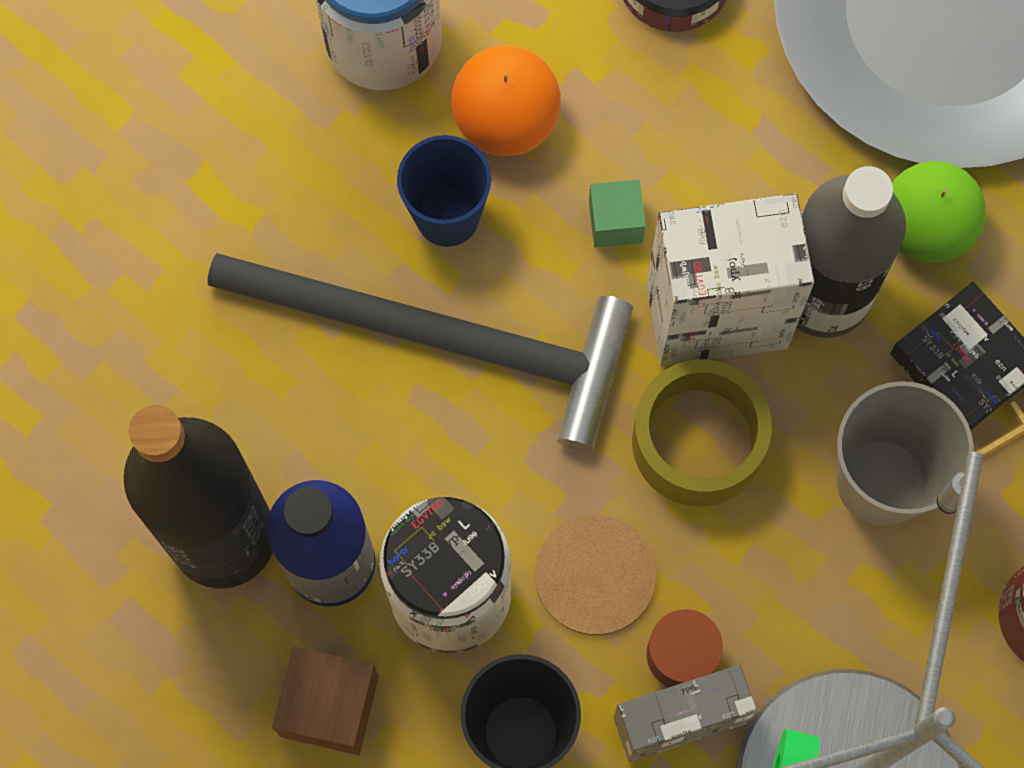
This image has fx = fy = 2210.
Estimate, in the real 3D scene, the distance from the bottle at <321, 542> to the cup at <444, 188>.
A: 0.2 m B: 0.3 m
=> B
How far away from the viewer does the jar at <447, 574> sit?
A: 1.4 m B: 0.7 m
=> A
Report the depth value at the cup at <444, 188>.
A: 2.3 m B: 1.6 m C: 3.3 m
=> B
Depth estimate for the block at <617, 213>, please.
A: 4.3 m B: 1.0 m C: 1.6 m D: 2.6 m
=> C
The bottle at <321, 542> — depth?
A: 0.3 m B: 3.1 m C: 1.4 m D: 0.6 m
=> C
